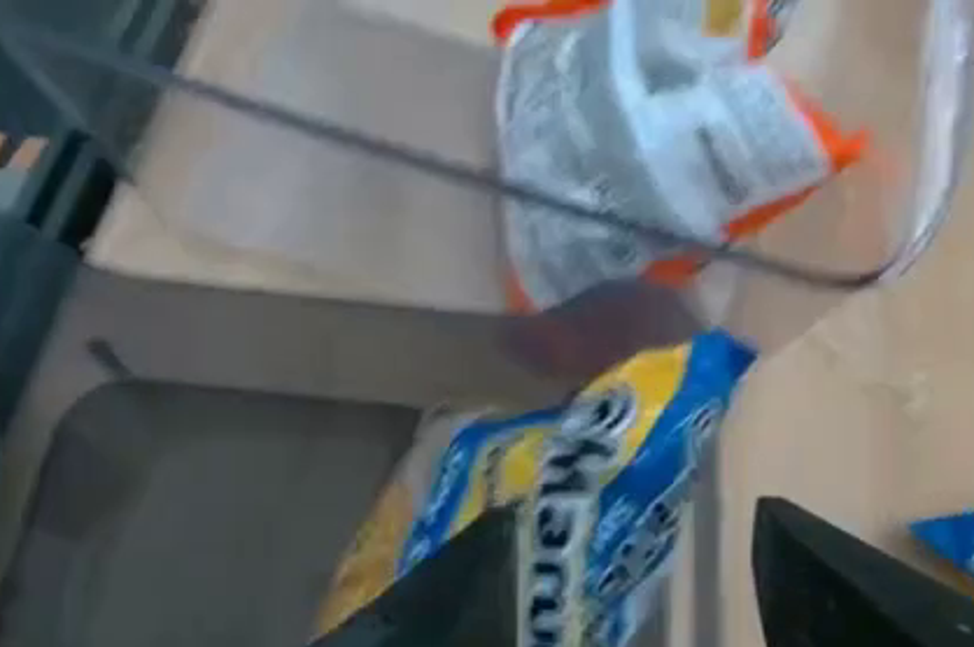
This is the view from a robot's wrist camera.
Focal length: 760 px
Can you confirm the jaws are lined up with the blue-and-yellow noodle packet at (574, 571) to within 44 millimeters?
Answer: Yes
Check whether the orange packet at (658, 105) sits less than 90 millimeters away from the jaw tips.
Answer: No
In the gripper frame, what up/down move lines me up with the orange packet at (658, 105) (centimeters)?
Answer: Up 6.3 centimeters
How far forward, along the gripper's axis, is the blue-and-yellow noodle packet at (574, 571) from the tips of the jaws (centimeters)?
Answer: 2.1 centimeters
